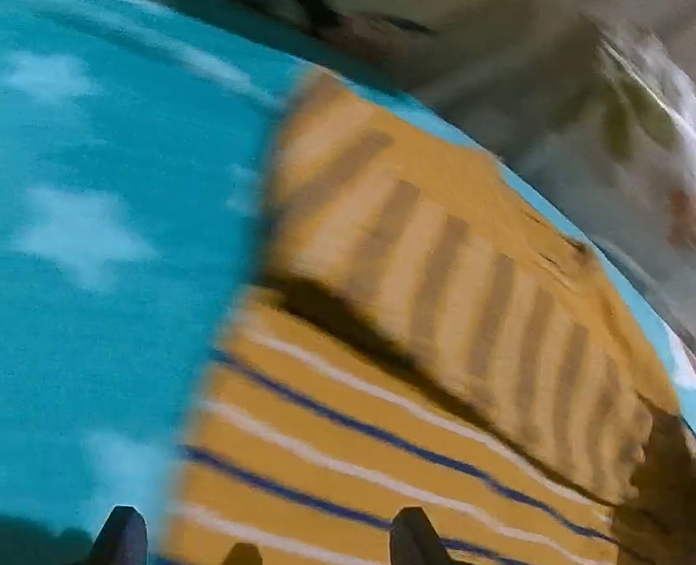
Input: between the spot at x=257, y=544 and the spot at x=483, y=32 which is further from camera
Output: spot at x=483, y=32
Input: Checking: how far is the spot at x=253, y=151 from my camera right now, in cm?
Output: 27.6
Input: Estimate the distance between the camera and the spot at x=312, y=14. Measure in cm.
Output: 34.7
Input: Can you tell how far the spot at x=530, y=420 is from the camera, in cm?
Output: 26.9
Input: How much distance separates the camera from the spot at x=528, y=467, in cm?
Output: 26.7
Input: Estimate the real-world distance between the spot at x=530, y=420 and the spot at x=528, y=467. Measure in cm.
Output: 2.8
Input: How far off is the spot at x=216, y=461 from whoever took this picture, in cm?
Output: 17.4
